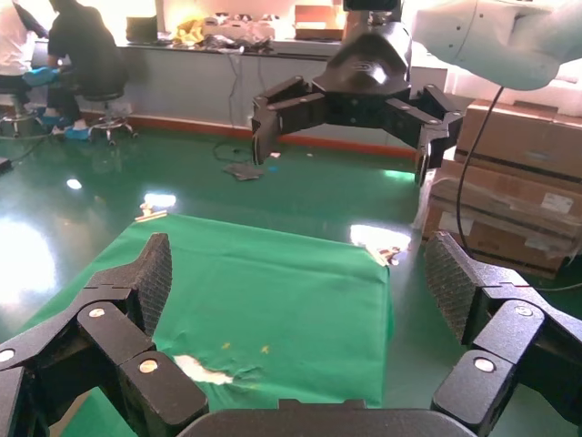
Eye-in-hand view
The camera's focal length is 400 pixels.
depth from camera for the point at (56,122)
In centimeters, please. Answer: 310
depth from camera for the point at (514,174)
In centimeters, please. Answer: 164
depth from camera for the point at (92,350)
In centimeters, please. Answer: 10
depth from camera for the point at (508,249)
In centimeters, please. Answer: 178
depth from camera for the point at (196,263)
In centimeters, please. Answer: 81
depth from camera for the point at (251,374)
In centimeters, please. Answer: 60
